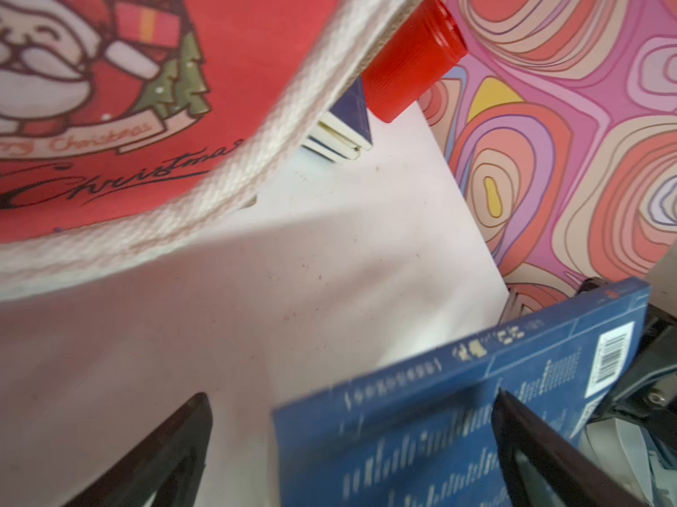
**Question:** distance from camera to the spot at pixel (445, 104)?
**Answer:** 68.1 centimeters.

**Question:** The spot at pixel (529, 50) or the spot at pixel (216, 409): which one is nearer the camera?
**Answer:** The spot at pixel (216, 409).

**Question:** From where the camera stands, is the spot at pixel (595, 392) or the spot at pixel (565, 214) closer?
**Answer:** The spot at pixel (595, 392).

**Question:** Tell me the distance from the camera to the spot at pixel (198, 201).
**Answer:** 8.1 centimeters.

**Question:** How far off is the spot at pixel (118, 45) from whoever took this picture?
**Answer:** 9.0 centimeters.

**Question:** how far between the spot at pixel (118, 45) and the spot at pixel (198, 201)
**Answer:** 5.6 centimeters.

